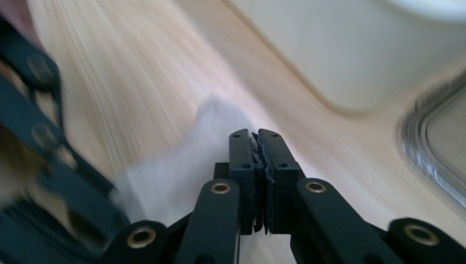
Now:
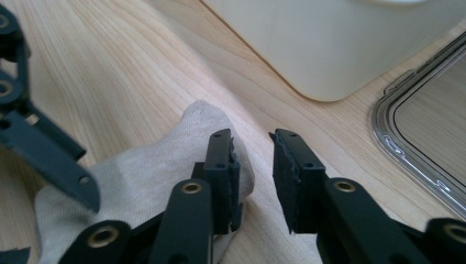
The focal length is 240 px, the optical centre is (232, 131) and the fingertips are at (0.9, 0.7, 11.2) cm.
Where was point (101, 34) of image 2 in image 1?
[127, 33]
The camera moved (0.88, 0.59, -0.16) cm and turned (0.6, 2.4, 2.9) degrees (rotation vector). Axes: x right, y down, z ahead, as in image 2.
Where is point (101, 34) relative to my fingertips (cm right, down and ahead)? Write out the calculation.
Match in image 1: (127, 33)
Lens distortion: small
Corrected for the turn = (127, 33) rotated by (-0.6, -2.4, -2.9) degrees = (110, 40)
Parallax in x = 110 - 101 = 9 px, too small to triangulate
Estimated depth: about 18.7 cm
Right of the camera: about -10.3 cm
Down from the camera: about -7.7 cm
From the fingertips = (right, down, depth) - fingertips = (-10.3, -7.7, 18.7) - (0.9, 0.7, 11.2) = (-11.2, -8.4, 7.5) cm
Between the fingers? no
